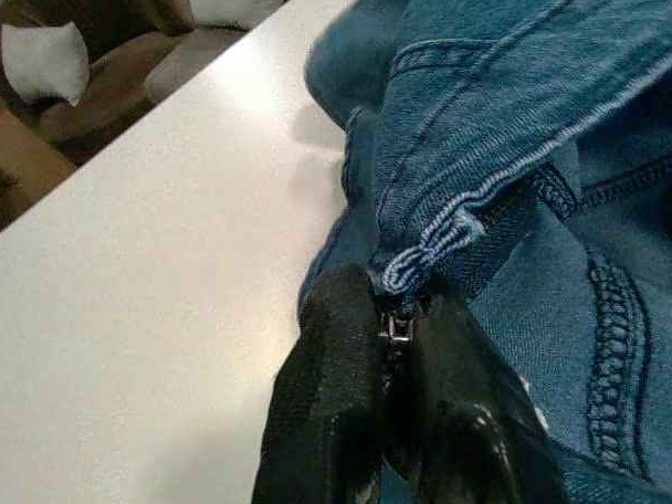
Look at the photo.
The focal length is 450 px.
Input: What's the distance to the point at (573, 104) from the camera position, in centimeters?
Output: 9.2 centimeters
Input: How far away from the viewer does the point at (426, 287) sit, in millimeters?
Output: 80 millimeters
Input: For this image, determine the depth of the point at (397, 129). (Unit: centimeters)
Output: 10.6 centimeters
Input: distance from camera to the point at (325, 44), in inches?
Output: 10.6 inches
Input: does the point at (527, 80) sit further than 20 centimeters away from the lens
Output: Nope
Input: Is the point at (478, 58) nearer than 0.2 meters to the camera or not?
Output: Yep
